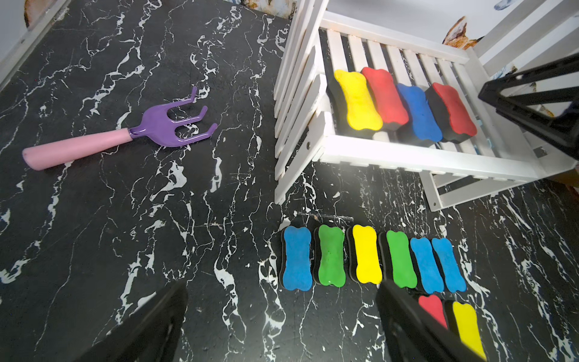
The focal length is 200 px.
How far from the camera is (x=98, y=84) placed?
302 mm

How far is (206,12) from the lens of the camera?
1.387ft

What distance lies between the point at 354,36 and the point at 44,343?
457 millimetres

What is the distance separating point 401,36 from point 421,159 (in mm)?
199

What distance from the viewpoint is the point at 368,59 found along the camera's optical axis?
10.68 inches

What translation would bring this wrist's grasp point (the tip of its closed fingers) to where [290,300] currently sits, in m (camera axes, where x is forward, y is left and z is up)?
(0.155, -0.009, -0.093)

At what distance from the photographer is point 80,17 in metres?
0.341

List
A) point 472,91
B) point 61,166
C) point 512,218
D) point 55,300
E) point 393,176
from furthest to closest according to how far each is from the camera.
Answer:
1. point 512,218
2. point 393,176
3. point 472,91
4. point 61,166
5. point 55,300

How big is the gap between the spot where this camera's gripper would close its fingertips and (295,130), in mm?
157

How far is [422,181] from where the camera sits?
1.232 feet

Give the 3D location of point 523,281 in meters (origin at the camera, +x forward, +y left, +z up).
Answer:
(0.349, -0.415, -0.170)

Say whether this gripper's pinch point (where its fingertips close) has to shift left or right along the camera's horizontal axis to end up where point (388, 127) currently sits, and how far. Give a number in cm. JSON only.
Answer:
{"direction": "right", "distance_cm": 10.3}

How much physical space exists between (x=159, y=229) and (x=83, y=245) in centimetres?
7.5

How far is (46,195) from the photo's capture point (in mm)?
231

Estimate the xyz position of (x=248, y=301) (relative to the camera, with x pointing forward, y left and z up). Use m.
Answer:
(0.239, 0.041, -0.138)

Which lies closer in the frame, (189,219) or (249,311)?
(249,311)

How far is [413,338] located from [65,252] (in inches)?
12.40

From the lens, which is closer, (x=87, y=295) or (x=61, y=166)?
(x=87, y=295)

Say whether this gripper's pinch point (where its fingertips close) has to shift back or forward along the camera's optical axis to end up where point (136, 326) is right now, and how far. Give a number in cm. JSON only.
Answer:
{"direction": "back", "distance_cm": 2.8}

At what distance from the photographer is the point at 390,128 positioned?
201 mm

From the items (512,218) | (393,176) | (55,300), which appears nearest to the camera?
(55,300)

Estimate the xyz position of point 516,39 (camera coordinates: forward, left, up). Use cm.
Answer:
(26.5, -30.7, 16.8)

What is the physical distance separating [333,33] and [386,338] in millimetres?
293

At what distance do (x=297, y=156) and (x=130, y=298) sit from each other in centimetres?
22.6

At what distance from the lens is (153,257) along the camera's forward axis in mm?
233

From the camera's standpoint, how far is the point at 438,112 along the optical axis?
0.728 ft

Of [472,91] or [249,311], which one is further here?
[472,91]
